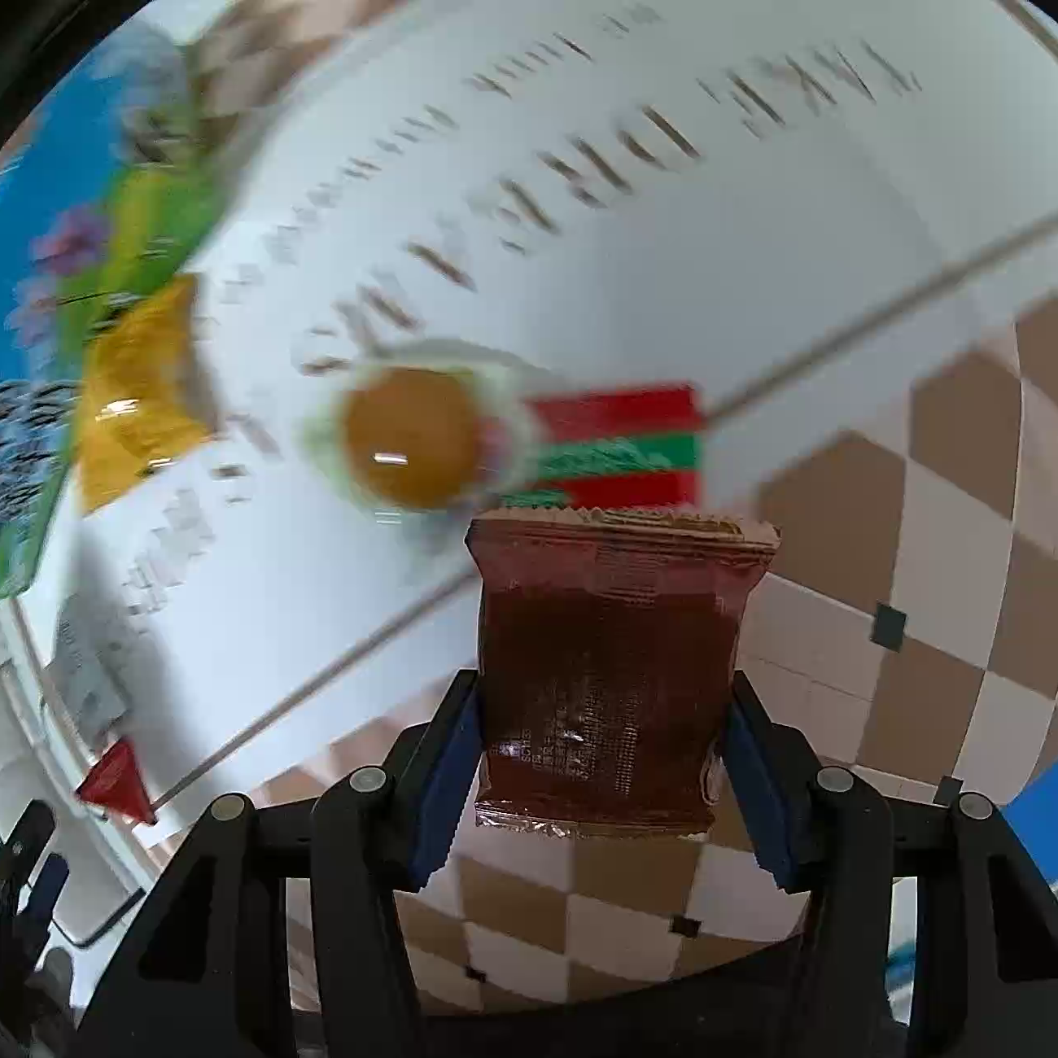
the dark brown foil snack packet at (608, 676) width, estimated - 5.3 centimeters
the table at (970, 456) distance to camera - 12.9 centimeters
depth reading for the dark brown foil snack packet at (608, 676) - 10.2 centimeters
